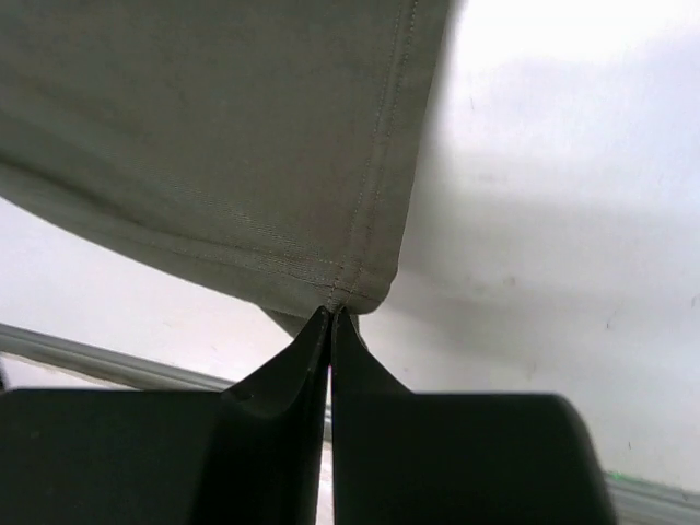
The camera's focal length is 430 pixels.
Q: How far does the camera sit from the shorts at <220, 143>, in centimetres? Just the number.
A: 21.2
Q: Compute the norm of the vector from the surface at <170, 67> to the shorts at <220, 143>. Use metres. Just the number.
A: 0.043
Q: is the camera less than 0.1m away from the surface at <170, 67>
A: No
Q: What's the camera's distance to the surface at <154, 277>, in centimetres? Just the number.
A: 27.6
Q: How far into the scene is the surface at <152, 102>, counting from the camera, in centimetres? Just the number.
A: 21.5
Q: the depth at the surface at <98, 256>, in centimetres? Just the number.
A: 28.5
